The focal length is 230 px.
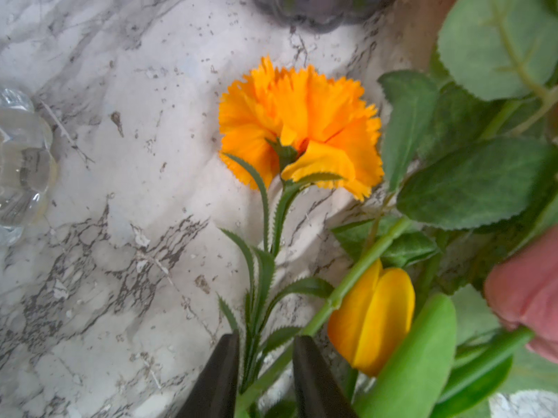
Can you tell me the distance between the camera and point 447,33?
0.080m

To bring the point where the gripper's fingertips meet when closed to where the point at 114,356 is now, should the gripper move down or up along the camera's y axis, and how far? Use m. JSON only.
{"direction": "down", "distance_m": 0.025}

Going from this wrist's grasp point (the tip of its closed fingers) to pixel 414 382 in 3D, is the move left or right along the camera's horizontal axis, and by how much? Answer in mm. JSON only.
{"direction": "right", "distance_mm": 51}

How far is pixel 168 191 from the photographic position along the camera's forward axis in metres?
0.126

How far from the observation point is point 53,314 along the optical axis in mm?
123

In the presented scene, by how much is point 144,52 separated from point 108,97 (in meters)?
0.031

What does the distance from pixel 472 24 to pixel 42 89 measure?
0.204 m

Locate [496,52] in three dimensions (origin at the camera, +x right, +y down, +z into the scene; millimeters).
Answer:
(72, -48, 83)

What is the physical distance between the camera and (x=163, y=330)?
0.405ft

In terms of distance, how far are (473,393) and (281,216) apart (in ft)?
0.327

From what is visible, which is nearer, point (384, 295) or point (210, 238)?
point (384, 295)

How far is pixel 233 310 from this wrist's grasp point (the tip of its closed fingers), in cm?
3.5

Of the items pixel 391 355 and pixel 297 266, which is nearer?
pixel 391 355

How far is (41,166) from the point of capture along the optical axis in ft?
0.413

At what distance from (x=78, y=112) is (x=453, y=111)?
19.2 centimetres

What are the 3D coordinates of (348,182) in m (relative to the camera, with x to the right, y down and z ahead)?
(0.027, -0.009, 0.093)

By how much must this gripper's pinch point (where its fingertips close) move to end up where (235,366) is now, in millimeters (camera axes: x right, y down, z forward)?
(-9, 0, -14)

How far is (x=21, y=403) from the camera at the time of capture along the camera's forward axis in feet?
0.397

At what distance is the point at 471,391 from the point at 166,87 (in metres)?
0.191

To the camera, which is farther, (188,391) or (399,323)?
(188,391)

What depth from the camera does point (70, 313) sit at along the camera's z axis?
4.85 inches

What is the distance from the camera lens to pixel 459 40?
0.081 metres

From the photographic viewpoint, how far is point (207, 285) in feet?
0.408

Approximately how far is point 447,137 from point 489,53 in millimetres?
33

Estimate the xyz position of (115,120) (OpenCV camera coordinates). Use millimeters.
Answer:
(-93, -47, 128)
